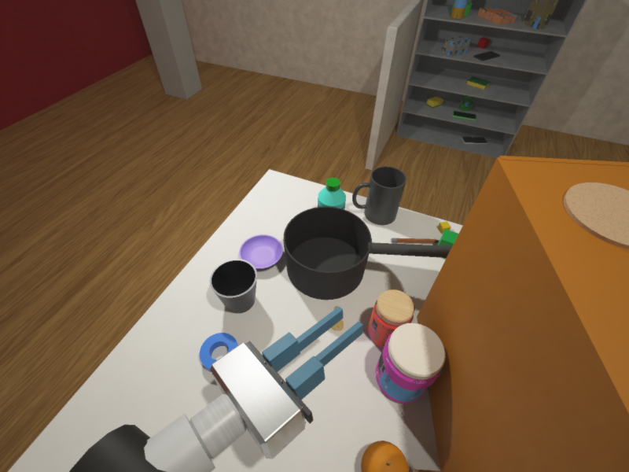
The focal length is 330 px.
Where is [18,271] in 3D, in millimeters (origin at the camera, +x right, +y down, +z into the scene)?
(-1351, 160, 1516)

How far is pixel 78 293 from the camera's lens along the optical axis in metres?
1.444

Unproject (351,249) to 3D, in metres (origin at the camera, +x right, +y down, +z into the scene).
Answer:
(0.083, 0.030, 0.736)

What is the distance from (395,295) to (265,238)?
323 mm

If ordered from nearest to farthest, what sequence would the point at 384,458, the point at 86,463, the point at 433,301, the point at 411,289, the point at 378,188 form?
the point at 86,463 < the point at 384,458 < the point at 433,301 < the point at 411,289 < the point at 378,188

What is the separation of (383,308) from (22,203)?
2153 mm

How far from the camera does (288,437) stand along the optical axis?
35.1cm

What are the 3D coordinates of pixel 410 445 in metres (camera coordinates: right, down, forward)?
(0.141, 0.310, 0.492)

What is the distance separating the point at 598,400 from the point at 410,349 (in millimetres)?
262

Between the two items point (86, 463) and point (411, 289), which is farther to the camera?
point (411, 289)

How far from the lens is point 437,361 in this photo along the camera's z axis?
0.456 metres

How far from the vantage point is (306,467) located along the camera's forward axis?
1.548ft

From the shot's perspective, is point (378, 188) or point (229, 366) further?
point (378, 188)

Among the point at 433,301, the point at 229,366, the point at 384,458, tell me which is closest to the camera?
the point at 229,366

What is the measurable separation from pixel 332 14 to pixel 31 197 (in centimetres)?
229.1

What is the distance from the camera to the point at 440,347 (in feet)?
1.542

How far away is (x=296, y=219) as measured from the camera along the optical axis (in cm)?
67.7

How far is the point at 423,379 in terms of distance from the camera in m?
0.455

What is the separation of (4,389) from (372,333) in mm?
1392

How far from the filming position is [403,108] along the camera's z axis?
2210mm

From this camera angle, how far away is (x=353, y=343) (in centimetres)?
59.6

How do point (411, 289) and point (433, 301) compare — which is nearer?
point (433, 301)

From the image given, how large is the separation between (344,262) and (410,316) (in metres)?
0.219
